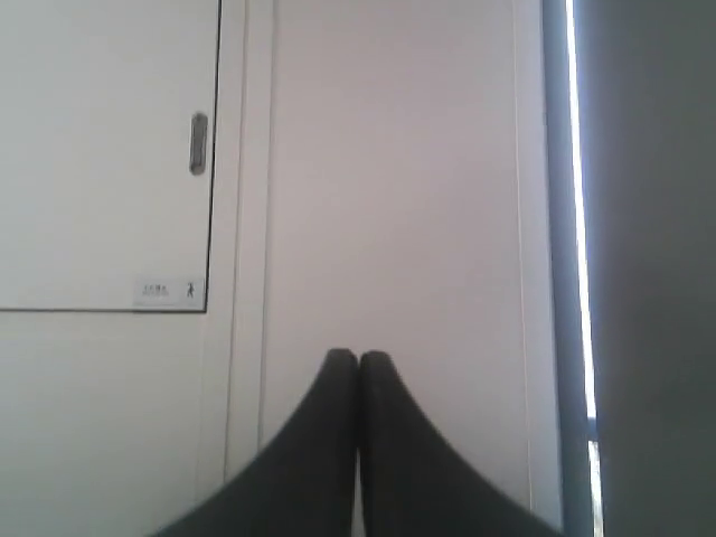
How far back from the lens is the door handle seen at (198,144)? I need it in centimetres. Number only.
100.3

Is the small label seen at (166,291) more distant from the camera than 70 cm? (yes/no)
Yes

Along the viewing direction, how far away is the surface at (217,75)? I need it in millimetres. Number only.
1042

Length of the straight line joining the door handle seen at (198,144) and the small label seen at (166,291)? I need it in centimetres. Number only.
27.0

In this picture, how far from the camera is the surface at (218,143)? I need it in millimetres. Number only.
1023

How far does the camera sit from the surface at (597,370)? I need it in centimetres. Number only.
98.5

